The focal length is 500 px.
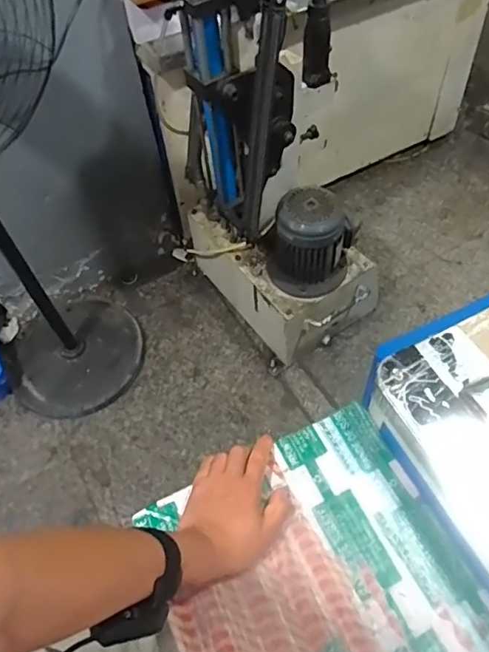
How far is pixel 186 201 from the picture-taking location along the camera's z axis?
155.7 cm

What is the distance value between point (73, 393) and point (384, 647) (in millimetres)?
1170

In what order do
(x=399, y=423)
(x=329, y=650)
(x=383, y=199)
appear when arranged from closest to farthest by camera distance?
1. (x=329, y=650)
2. (x=399, y=423)
3. (x=383, y=199)

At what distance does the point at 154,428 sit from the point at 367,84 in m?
1.260

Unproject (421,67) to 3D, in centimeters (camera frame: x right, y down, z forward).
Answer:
(60.0, -87.5, 167.0)

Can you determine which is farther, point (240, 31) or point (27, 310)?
point (27, 310)

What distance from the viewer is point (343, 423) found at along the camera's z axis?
64.4cm

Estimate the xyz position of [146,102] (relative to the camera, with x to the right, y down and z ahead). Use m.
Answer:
(-0.261, -0.597, 1.335)

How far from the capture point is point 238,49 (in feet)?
3.126

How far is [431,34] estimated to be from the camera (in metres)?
1.571

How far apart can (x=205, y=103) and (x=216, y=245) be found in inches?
19.93

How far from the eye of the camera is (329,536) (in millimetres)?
575

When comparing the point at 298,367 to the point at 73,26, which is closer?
the point at 73,26

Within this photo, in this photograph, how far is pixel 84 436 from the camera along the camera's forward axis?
4.672ft

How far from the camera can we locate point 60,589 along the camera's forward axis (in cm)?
36.1

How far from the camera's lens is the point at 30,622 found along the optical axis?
1.133ft

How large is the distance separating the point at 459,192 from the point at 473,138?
266 millimetres

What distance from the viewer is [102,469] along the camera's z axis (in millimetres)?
1383

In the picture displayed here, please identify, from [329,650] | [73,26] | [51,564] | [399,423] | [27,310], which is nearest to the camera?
[51,564]

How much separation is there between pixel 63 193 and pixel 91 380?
540 millimetres

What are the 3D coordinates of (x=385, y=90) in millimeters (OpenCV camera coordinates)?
(473, -791, 1660)

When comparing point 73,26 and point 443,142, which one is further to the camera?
point 443,142

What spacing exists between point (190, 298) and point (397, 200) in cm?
87.7
